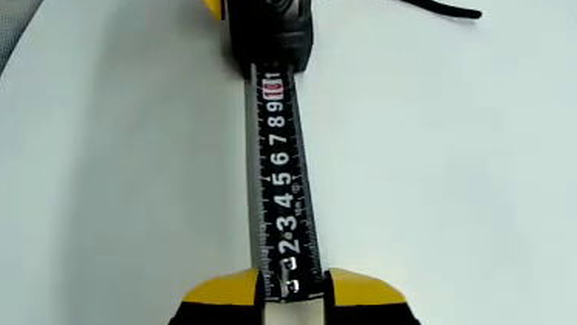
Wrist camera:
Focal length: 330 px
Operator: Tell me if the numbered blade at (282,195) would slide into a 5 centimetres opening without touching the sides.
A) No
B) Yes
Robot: B)
